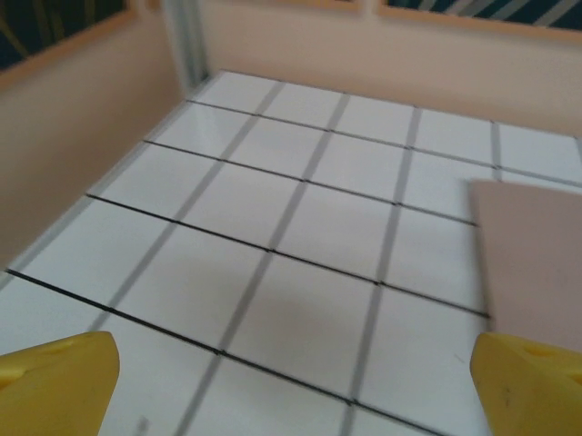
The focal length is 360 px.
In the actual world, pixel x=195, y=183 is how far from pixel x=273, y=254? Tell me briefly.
Roughly 129 millimetres.
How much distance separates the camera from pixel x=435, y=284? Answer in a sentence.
Its depth is about 304 millimetres.
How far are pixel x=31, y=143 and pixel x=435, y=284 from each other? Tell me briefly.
Around 406 millimetres.
